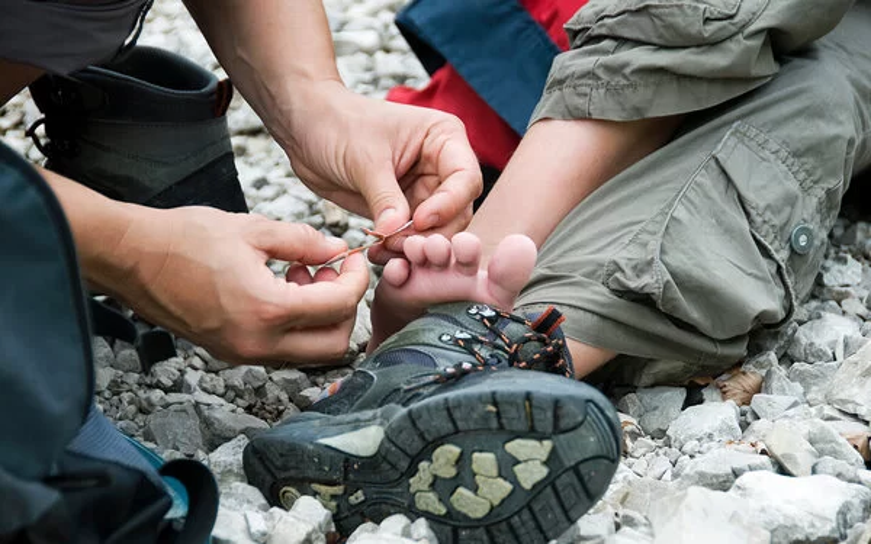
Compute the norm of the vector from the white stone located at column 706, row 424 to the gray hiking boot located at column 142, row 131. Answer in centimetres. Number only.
42.1
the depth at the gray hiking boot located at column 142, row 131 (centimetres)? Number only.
127.5
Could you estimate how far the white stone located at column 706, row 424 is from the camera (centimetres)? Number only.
115.5
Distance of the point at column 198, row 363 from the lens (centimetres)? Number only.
130.1
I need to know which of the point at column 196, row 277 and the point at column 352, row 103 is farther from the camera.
point at column 352, row 103
